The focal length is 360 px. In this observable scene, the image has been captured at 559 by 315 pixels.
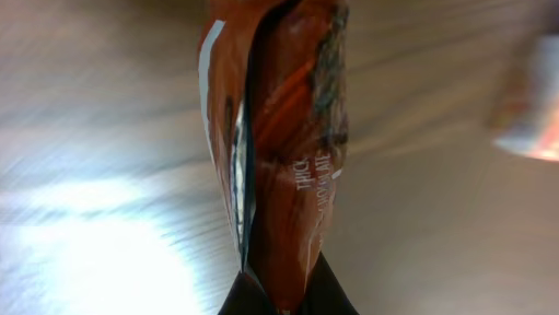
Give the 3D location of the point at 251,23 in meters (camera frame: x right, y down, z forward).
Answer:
(-0.005, -0.025, 0.065)

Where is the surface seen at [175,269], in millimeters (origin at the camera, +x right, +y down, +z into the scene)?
(-54, 58, 187)

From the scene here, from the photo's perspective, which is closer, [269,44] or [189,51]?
[269,44]

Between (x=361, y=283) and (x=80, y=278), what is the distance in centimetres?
17.4

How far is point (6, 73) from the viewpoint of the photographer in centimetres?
12.9

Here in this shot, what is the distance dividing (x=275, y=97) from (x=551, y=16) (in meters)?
0.262

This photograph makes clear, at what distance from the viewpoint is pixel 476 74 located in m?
0.224

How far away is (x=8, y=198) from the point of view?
145 mm

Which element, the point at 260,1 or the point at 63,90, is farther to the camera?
the point at 63,90

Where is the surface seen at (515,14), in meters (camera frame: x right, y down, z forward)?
(0.150, -0.090, 0.220)

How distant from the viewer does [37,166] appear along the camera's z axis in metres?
0.145

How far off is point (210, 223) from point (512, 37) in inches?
8.70

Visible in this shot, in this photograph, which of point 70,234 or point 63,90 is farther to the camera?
point 70,234

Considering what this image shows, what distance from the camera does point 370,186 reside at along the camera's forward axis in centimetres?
22.1

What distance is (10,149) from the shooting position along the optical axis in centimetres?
13.9

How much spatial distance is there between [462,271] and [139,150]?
0.271 m

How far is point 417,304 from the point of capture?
0.936 feet

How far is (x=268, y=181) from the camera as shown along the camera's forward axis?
0.222ft

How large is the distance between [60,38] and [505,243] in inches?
13.73

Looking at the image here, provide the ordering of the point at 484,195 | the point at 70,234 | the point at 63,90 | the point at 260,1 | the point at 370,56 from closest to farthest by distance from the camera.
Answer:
the point at 260,1
the point at 63,90
the point at 70,234
the point at 370,56
the point at 484,195

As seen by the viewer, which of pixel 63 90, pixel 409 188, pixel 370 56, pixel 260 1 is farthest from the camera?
pixel 409 188

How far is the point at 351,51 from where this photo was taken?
0.183m

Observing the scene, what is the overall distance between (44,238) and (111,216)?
0.029 m
